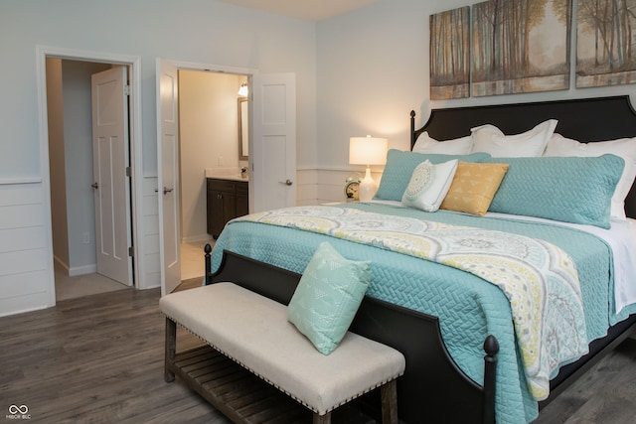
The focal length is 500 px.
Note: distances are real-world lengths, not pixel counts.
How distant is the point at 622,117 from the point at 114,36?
3751mm

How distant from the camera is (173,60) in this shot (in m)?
4.37

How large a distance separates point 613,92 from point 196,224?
468 cm

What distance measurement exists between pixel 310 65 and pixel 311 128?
0.67m

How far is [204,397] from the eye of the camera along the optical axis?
236 centimetres

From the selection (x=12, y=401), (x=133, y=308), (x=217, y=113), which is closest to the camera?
(x=12, y=401)

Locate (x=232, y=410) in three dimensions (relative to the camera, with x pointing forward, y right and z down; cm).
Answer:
(213, -36, 84)

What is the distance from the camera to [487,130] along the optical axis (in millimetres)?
3717

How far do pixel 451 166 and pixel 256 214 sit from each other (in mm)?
1266

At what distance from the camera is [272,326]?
86.7 inches

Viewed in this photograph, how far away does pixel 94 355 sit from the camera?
2.97 meters

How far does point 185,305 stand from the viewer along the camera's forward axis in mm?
2508

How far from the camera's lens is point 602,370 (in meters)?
2.83

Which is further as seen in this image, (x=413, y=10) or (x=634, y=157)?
(x=413, y=10)

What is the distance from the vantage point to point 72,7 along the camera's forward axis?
3.83 m

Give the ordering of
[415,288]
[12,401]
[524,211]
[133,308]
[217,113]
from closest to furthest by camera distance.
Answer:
1. [415,288]
2. [12,401]
3. [524,211]
4. [133,308]
5. [217,113]

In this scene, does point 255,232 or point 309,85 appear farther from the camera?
point 309,85

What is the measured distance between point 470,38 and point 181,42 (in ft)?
8.02

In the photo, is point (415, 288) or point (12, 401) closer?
point (415, 288)

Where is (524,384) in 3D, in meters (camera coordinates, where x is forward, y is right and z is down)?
(1.80, 0.73, 0.62)

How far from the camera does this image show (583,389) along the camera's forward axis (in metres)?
2.61

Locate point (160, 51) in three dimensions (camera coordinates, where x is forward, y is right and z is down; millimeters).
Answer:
(4309, -1345, -1375)

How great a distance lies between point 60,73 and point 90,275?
6.15 feet
